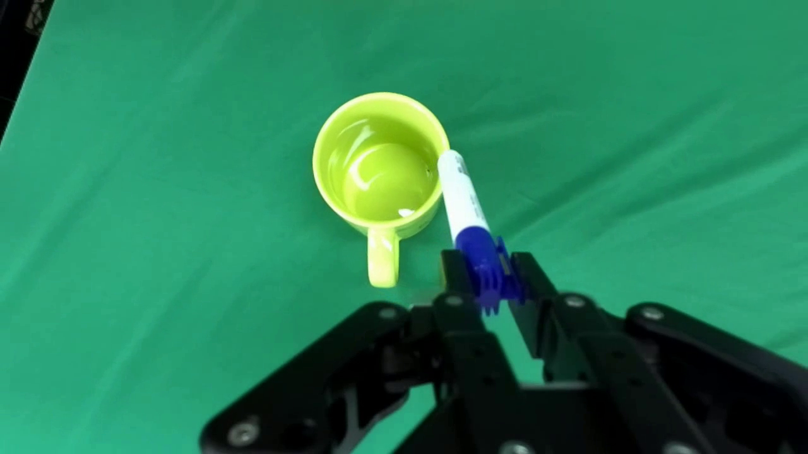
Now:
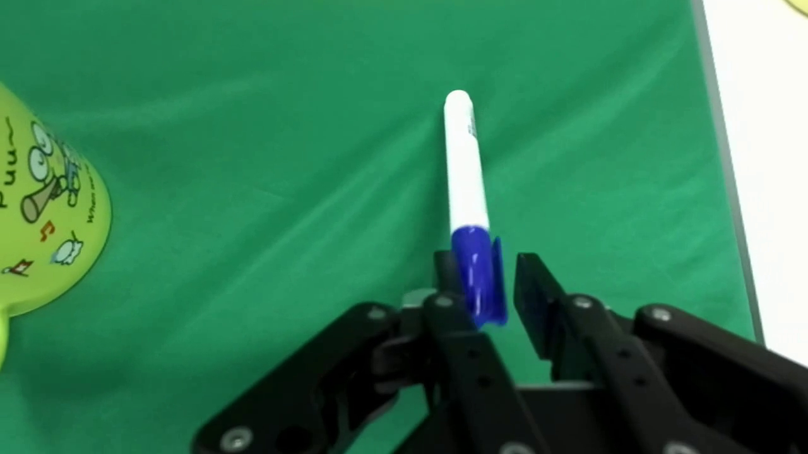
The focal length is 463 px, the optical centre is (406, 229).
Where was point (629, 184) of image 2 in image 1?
[767, 232]
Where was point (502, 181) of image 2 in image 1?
[674, 215]
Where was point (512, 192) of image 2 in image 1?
[679, 223]
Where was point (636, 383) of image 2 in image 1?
on the gripper
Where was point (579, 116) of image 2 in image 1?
[743, 177]
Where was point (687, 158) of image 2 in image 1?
out of view
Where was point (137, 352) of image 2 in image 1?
hidden
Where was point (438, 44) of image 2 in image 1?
[651, 111]
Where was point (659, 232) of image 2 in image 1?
[779, 269]
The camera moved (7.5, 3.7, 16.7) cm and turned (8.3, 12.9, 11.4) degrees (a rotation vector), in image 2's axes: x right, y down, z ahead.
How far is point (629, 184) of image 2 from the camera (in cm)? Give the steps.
Same point in image 1: (767, 232)
Lens distortion: small
Corrected for the turn = (767, 232) rotated by (-8.3, -12.9, -11.4) degrees = (624, 242)
Parallax in y = 242 − 184 = 58 px
Pixels from centre = 242 − 229 = 13 px
Depth = (focal length × move down − pixels from centre × move ahead) / parallax = (463 × 3.7 − 13 × 16.7) / 58 = (1713.1 − 217.1) / 58 = 1496 / 58 = 25.8 cm
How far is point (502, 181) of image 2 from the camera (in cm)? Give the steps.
Same point in image 1: (674, 215)
Lens distortion: small
Corrected for the turn = (674, 215) rotated by (-8.3, -12.9, -11.4) degrees = (548, 242)
Parallax in y = 242 − 181 = 61 px
Pixels from centre = 242 − 229 = 13 px
Depth = (focal length × move down − pixels from centre × move ahead) / parallax = (463 × 3.7 − 13 × 16.7) / 61 = (1713.1 − 217.1) / 61 = 1496 / 61 = 24.5 cm
